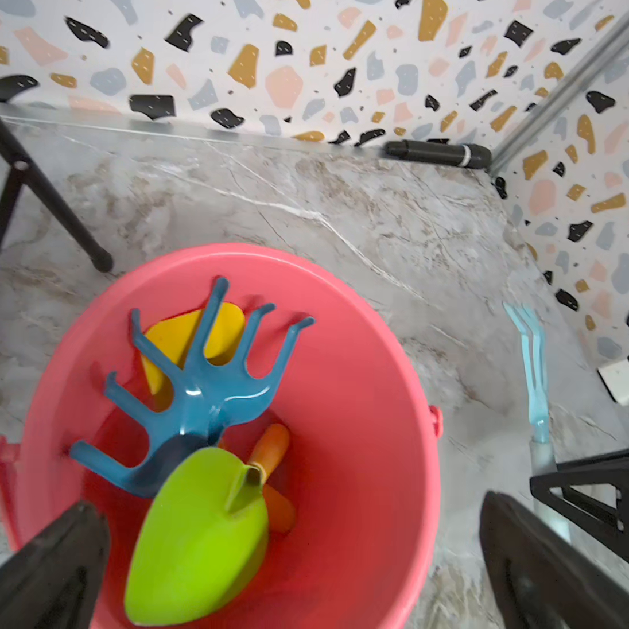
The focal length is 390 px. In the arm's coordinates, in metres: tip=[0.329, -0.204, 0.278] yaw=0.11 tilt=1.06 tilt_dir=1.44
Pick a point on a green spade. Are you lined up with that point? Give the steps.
Green spade: pixel (197, 542)
Where the gripper would land, going straight down: (196, 534)
Offset right in the image ≈ 0.001 m
Offset up in the image ≈ -0.003 m
Image right, in the arm's axes = (cos(yaw), sin(yaw)) = (cos(0.11), sin(0.11)) = (0.994, 0.110)
Image up, in the arm's axes = (-sin(yaw), cos(yaw)) = (-0.110, 0.994)
Move = offset right × image right + offset up × image up = 0.001 × (0.994, 0.110) + (-0.003) × (-0.110, 0.994) = (0.001, -0.003) m
Goal = tip + move = (0.329, -0.204) + (0.001, -0.003) = (0.330, -0.207) m
Distance to move = √(0.001² + (-0.003)²) = 0.003 m
Lined up (within 0.02 m)? 0.003 < 0.02, so yes
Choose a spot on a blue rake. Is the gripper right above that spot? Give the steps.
Blue rake: pixel (203, 381)
Where the gripper would land, going straight down: (196, 534)
Offset right in the image ≈ -0.002 m
Offset up in the image ≈ 0.084 m
Image right, in the arm's axes = (cos(yaw), sin(yaw)) = (cos(0.11), sin(0.11)) = (0.994, 0.110)
Image up, in the arm's axes = (-sin(yaw), cos(yaw)) = (-0.110, 0.994)
Move = offset right × image right + offset up × image up = -0.002 × (0.994, 0.110) + 0.084 × (-0.110, 0.994) = (-0.011, 0.083) m
Goal = tip + move = (0.329, -0.204) + (-0.011, 0.083) = (0.318, -0.121) m
Distance to move = √((-0.011)² + 0.083²) = 0.084 m
Lined up (within 0.02 m)? 0.084 ≥ 0.02, so no
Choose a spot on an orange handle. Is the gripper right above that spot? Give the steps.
Orange handle: pixel (270, 447)
Where the gripper would land, going straight down: (196, 534)
Offset right in the image ≈ 0.067 m
Offset up in the image ≈ 0.060 m
Image right, in the arm's axes = (cos(yaw), sin(yaw)) = (cos(0.11), sin(0.11)) = (0.994, 0.110)
Image up, in the arm's axes = (-sin(yaw), cos(yaw)) = (-0.110, 0.994)
Move = offset right × image right + offset up × image up = 0.067 × (0.994, 0.110) + 0.060 × (-0.110, 0.994) = (0.060, 0.067) m
Goal = tip + move = (0.329, -0.204) + (0.060, 0.067) = (0.389, -0.137) m
Distance to move = √(0.060² + 0.067²) = 0.090 m
Lined up (within 0.02 m)? 0.090 ≥ 0.02, so no
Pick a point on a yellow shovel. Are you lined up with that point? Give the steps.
Yellow shovel: pixel (224, 327)
Where the gripper would land, going straight down: (196, 534)
Offset right in the image ≈ 0.006 m
Offset up in the image ≈ 0.117 m
Image right, in the arm's axes = (cos(yaw), sin(yaw)) = (cos(0.11), sin(0.11)) = (0.994, 0.110)
Image up, in the arm's axes = (-sin(yaw), cos(yaw)) = (-0.110, 0.994)
Move = offset right × image right + offset up × image up = 0.006 × (0.994, 0.110) + 0.117 × (-0.110, 0.994) = (-0.007, 0.117) m
Goal = tip + move = (0.329, -0.204) + (-0.007, 0.117) = (0.322, -0.087) m
Distance to move = √((-0.007)² + 0.117²) = 0.117 m
Lined up (within 0.02 m)? 0.117 ≥ 0.02, so no
